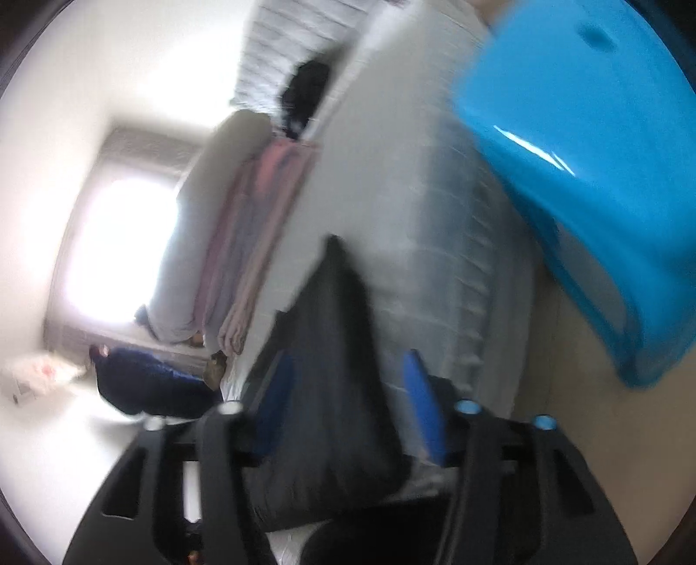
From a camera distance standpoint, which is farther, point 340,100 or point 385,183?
point 340,100

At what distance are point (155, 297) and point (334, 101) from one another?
1.035m

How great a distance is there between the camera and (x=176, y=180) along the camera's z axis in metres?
2.439

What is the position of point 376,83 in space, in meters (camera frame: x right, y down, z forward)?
(0.070, -0.551, 0.545)

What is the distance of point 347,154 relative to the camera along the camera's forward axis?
1.838 feet

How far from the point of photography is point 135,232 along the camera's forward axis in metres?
2.189

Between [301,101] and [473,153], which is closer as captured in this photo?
[473,153]

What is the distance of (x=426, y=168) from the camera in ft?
0.998

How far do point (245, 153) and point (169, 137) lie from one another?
111.60 inches

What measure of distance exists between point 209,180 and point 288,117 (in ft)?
2.125

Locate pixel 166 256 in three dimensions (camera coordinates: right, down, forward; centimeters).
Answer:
(-62.8, -13.0, 76.6)

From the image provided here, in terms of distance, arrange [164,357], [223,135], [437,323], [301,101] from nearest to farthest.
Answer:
[437,323] → [223,135] → [301,101] → [164,357]

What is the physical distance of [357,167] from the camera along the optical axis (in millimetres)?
491

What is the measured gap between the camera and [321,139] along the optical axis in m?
0.833

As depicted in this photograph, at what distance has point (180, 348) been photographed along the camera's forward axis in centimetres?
234.0

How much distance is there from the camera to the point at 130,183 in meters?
2.147
